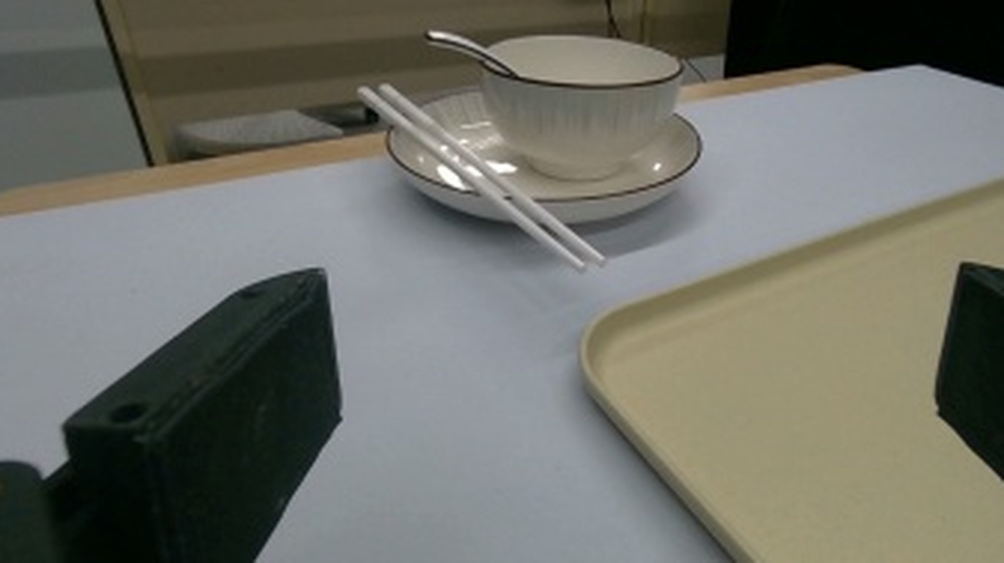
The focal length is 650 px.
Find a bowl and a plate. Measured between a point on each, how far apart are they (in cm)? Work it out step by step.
Bowl: at (579, 111), depth: about 32.2 cm
Plate: at (579, 201), depth: about 30.6 cm
Offset in the image plane: about 4.6 cm
Depth offset = 32.2 - 30.6 = 1.6 cm
Total distance = sqrt(offset in the image plane^2 + depth offset^2) = sqrt(4.6^2 + 1.6^2) = 4.9 cm
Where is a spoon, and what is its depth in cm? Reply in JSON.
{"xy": [448, 40], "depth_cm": 33.4}
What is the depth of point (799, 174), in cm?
41.2
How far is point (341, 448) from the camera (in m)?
0.21
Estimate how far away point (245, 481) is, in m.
0.07
